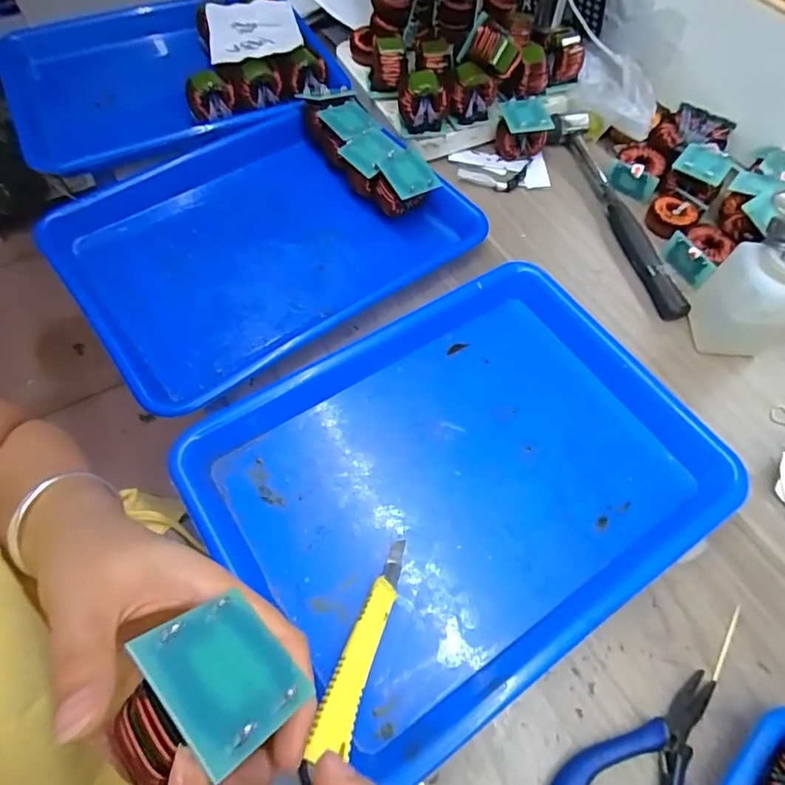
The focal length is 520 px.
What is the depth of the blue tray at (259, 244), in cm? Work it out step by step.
Edges: (119, 375), (447, 183)
Physical size parallel to the image plane ≈ 34.0 cm
Apparent size = √((447 - 119)² + (375 - 183)²) = 380 px
Distance = focal length · physical size / apparent size = 520 · 34.0 / 380 = 46.5 cm
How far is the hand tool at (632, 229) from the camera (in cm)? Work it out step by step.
Edges: (569, 136), (679, 319)
Physical size parallel to the image plane ≈ 20.7 cm
Apparent size = √((679 - 569)² + (319 - 136)²) = 214 px
Distance = focal length · physical size / apparent size = 520 · 20.7 / 214 = 50.3 cm
